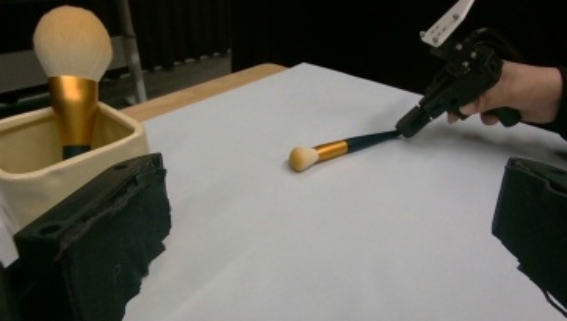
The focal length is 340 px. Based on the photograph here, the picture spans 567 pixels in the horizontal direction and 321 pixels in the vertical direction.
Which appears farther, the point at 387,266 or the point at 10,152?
the point at 387,266

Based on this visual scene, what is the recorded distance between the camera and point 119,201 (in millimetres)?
72

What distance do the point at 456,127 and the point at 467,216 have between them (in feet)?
0.675

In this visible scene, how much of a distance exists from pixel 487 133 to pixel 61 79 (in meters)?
0.508

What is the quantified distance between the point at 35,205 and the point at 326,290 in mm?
192

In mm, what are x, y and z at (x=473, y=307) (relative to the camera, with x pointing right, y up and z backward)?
(141, -109, -245)

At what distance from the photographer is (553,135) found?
1.583 ft

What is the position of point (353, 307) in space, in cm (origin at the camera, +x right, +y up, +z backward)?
(5.0, -10.5, -24.2)

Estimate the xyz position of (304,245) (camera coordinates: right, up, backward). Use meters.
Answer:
(0.018, -0.072, -0.290)

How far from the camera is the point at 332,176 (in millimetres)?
376

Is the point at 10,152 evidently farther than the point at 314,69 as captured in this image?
No

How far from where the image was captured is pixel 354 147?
0.414 meters

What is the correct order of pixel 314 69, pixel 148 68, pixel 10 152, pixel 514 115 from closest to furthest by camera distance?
pixel 10 152 → pixel 514 115 → pixel 314 69 → pixel 148 68

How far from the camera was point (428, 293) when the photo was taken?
0.832 ft

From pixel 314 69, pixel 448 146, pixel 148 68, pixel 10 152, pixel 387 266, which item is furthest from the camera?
pixel 148 68

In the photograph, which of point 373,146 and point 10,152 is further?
point 373,146

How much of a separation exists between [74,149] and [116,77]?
85.36 inches

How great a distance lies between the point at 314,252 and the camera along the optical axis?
283 mm

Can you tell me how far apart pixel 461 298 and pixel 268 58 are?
1.346 meters

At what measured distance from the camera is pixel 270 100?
0.539 metres

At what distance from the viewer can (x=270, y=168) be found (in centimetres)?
38.3

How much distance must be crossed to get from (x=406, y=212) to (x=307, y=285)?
0.442ft

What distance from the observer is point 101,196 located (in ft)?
0.224
